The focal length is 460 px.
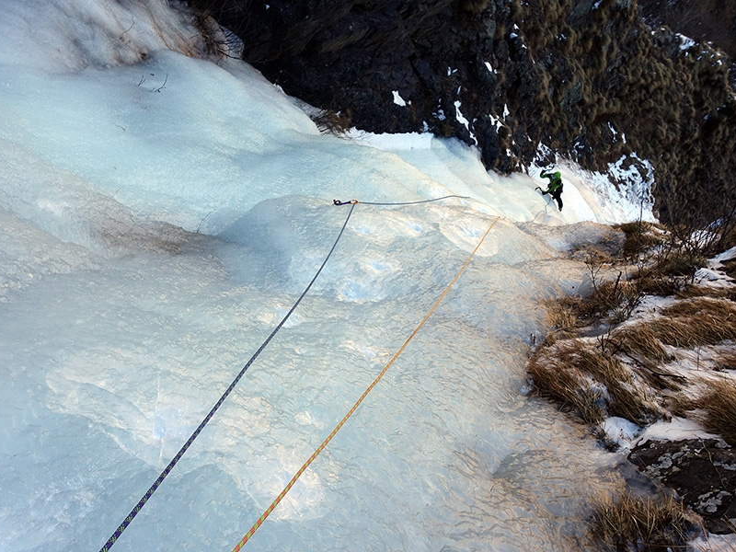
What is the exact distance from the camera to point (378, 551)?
5.04 feet

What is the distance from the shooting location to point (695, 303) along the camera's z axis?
3107 millimetres

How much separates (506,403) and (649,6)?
3139 cm

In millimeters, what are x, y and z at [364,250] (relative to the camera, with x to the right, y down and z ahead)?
(-25, -191, 3463)

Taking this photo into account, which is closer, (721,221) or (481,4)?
(721,221)

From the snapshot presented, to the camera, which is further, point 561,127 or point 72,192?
point 561,127

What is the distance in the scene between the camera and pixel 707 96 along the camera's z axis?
17.0 meters

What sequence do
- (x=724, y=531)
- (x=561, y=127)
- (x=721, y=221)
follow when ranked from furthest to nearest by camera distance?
(x=561, y=127)
(x=721, y=221)
(x=724, y=531)

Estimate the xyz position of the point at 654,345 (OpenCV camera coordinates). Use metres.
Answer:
(1.66, 0.40, 2.68)

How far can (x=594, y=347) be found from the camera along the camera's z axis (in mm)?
2817

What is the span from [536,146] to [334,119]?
5.97 meters

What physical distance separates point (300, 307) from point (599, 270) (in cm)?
297

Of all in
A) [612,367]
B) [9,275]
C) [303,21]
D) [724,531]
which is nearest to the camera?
[724,531]

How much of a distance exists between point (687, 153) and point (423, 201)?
1655 centimetres

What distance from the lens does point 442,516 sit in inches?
67.9

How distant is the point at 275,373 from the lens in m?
2.13

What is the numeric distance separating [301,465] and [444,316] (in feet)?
5.30

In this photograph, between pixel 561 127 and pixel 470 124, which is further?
pixel 561 127

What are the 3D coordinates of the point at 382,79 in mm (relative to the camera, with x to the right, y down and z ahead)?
(239, -3319, 7729)

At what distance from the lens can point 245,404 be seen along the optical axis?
1905 mm

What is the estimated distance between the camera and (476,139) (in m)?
8.95

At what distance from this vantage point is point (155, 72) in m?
4.29

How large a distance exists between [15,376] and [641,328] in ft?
10.4
